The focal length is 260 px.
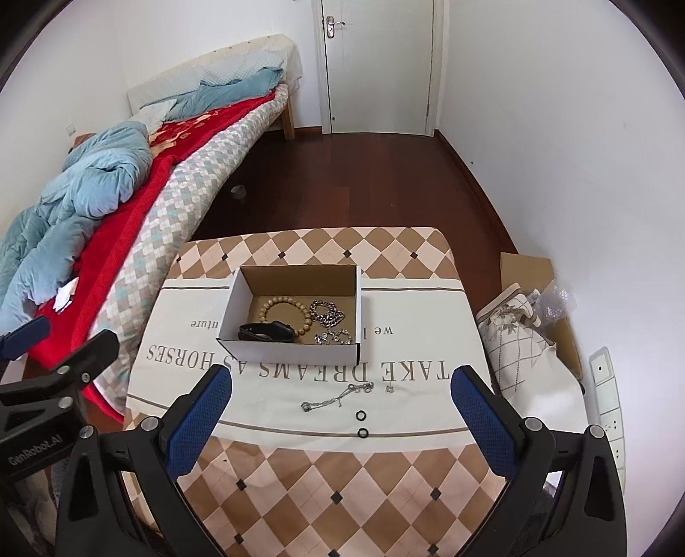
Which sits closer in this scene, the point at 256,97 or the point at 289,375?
the point at 289,375

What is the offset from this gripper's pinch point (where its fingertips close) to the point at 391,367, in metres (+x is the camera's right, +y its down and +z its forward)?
(0.068, 0.067, 0.215)

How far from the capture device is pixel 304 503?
241mm

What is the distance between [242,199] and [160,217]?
2.922ft

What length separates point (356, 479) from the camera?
0.259 m

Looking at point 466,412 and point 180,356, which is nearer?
point 466,412

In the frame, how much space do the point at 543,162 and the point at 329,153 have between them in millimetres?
1401

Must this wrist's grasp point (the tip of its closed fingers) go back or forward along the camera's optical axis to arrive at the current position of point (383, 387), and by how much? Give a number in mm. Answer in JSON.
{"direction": "forward", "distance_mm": 199}

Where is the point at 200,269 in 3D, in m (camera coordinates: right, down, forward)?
(-0.278, -0.043, 0.472)

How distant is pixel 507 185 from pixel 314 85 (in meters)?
1.581

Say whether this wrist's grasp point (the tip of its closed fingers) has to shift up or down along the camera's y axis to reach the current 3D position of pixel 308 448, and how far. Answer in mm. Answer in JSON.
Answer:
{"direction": "down", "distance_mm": 158}

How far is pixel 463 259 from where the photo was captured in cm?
106.0

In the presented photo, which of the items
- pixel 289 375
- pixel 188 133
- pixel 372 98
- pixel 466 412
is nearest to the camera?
pixel 466 412

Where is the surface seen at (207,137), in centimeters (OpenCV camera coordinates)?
(-55.0, -63.7, 85.8)

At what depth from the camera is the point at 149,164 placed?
2.303ft

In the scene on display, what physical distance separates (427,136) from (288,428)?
2327 mm

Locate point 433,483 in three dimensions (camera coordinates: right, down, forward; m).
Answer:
(0.113, 0.236, 0.246)

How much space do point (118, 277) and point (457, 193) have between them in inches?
62.54

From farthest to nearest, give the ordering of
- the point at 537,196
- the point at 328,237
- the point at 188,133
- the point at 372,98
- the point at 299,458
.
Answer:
the point at 372,98 > the point at 188,133 > the point at 537,196 > the point at 328,237 > the point at 299,458

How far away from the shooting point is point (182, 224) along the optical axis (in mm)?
599

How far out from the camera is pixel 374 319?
0.391 metres

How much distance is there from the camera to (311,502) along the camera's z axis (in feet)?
0.793

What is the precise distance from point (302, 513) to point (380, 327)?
0.280 metres

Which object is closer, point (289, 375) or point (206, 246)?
point (289, 375)

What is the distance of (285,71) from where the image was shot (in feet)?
4.498

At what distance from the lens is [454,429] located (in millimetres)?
286

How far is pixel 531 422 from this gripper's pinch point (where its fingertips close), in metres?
0.092
